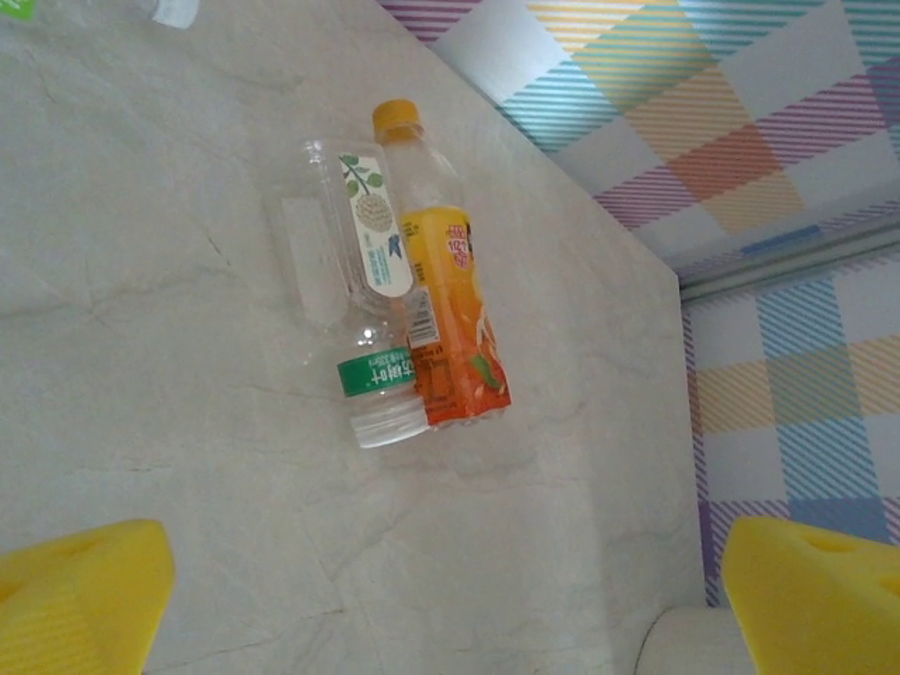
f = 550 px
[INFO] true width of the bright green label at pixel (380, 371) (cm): 1.9
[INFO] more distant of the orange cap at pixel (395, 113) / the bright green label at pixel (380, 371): orange cap
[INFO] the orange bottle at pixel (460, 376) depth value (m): 0.311
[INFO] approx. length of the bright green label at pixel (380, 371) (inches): 1.4
